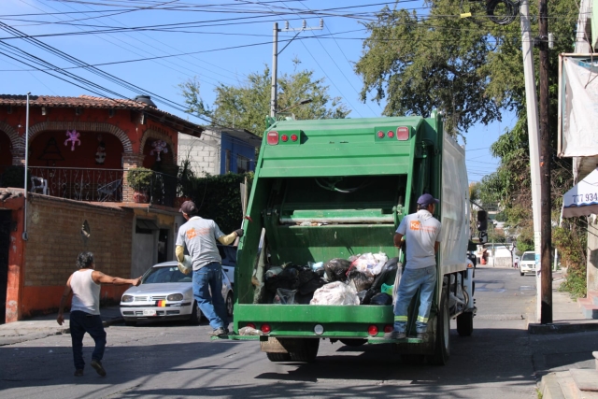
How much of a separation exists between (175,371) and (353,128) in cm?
370

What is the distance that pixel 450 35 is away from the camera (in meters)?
30.8

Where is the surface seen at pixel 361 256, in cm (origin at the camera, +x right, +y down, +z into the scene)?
(73, 67, 902)

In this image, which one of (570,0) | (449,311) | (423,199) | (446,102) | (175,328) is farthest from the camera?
(446,102)

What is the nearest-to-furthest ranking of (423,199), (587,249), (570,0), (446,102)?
(423,199) < (587,249) < (570,0) < (446,102)

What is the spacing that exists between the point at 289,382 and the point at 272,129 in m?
3.01

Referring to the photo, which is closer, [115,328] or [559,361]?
[559,361]

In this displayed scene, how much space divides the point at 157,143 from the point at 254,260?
1718 centimetres

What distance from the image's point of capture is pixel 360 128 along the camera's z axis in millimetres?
9023

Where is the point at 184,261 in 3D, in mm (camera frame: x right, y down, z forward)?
(-1267, 683, 8453)

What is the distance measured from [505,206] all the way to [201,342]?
19149mm

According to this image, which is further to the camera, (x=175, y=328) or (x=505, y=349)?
(x=175, y=328)

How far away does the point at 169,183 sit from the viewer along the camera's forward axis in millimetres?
25000

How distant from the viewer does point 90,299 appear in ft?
29.8

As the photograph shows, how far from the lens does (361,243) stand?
9.34 metres

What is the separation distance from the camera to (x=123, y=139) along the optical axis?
23625 mm

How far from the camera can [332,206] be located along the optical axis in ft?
30.8

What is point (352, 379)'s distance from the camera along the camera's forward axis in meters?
8.67

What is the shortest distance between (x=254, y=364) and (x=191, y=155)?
2398 centimetres

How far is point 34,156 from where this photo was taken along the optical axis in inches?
1000

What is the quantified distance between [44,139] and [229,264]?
10268 millimetres

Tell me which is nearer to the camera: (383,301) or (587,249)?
(383,301)

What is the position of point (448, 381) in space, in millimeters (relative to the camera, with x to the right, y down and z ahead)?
(1647, 2014, 8438)
